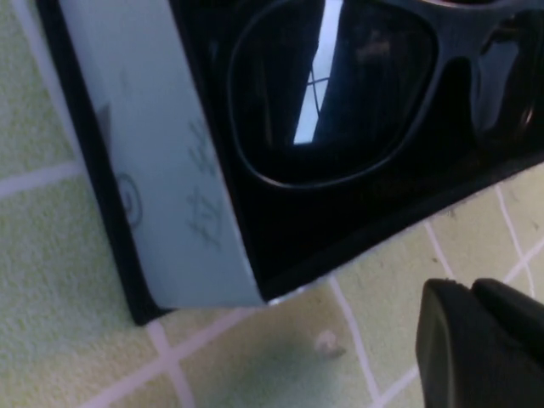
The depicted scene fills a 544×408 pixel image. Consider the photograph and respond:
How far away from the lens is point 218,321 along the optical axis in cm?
11.0

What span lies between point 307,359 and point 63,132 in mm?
74

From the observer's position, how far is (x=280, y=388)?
0.384ft

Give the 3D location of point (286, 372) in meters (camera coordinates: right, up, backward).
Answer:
(0.004, -0.037, -0.119)

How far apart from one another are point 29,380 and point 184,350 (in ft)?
0.094

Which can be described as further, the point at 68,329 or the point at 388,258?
the point at 388,258

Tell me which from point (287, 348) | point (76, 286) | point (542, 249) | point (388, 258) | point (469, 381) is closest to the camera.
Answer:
point (469, 381)

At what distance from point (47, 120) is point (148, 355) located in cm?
4.8

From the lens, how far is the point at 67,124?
9.6 cm

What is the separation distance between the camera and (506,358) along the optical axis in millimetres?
80

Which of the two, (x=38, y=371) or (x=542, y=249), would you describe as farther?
(x=542, y=249)

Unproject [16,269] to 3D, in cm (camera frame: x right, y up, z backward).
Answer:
(-4.3, -1.0, -8.8)

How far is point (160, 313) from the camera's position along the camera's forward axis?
10.1 centimetres

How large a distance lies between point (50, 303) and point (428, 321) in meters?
0.074

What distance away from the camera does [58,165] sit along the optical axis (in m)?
0.094

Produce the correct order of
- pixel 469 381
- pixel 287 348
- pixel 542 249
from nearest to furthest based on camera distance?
pixel 469 381 < pixel 287 348 < pixel 542 249

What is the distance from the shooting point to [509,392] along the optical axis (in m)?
0.070

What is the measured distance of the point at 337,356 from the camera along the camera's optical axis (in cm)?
12.9

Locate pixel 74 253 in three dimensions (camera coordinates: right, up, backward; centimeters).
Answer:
(-3.5, -0.8, -9.4)

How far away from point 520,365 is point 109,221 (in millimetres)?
74

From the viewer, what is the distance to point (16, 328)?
0.285 ft

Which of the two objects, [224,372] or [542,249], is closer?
[224,372]
